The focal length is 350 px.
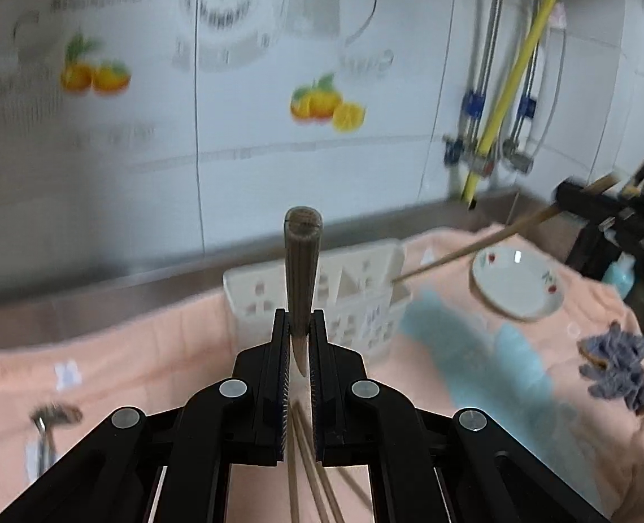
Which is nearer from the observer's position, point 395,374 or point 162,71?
point 162,71

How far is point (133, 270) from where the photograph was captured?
0.335 m

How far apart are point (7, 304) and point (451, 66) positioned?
0.631m

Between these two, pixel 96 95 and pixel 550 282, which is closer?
pixel 96 95

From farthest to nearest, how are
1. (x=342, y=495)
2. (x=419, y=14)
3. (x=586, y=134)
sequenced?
1. (x=586, y=134)
2. (x=419, y=14)
3. (x=342, y=495)

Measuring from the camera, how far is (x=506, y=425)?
35.2 cm

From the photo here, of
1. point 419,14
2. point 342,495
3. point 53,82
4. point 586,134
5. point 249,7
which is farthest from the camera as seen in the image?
point 586,134

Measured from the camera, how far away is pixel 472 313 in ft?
1.675

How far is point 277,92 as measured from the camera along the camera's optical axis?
31.8 cm

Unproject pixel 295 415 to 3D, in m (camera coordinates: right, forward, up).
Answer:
(-0.025, 0.332, -0.158)

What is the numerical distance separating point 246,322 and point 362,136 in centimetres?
26.4

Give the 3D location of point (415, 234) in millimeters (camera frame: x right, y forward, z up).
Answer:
(147, 532, 41)

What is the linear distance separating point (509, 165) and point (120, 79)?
59.8 cm

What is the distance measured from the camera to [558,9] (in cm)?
38.9

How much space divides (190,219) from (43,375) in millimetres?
271

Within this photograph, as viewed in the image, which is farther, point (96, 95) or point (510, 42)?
point (510, 42)

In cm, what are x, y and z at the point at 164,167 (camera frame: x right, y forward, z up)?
(-15.2, 30.5, 9.0)

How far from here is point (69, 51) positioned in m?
0.192

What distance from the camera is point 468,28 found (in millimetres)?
381

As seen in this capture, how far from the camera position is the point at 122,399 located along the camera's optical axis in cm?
31.6

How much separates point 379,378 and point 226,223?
0.846 ft

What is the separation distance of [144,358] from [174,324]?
0.175ft

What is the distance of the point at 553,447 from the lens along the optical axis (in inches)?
12.56
